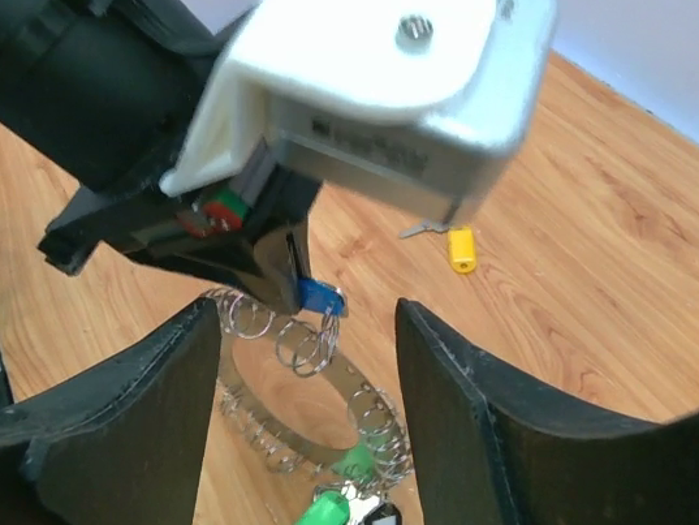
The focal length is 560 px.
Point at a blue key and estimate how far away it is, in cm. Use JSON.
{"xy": [323, 297], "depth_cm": 22.2}
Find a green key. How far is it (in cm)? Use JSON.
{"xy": [323, 521], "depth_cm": 31.1}
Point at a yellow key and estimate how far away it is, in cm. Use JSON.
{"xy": [465, 248], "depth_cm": 48.4}
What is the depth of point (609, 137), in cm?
61.6
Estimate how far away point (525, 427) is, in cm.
6.4
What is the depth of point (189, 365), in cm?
11.0
